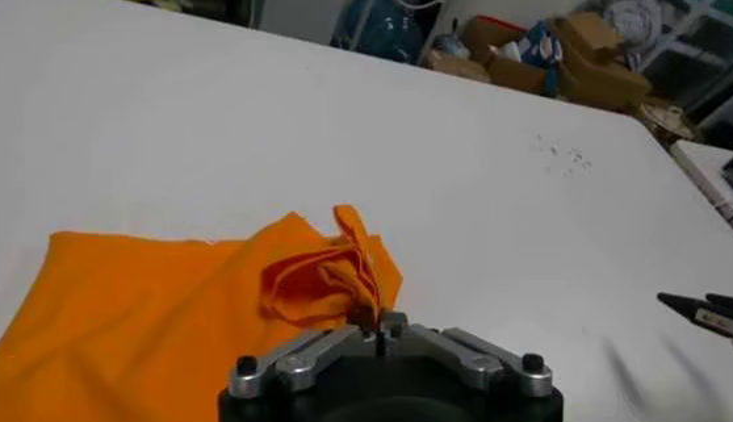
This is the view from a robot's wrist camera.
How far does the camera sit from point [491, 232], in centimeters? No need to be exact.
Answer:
51 cm.
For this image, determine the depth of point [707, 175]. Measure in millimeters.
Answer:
838 mm.
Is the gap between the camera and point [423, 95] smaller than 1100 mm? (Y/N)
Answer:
Y.
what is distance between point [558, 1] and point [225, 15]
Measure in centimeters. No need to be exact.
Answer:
173 cm.
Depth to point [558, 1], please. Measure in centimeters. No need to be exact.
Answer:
232 cm.
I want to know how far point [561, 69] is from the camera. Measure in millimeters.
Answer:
2203 mm.
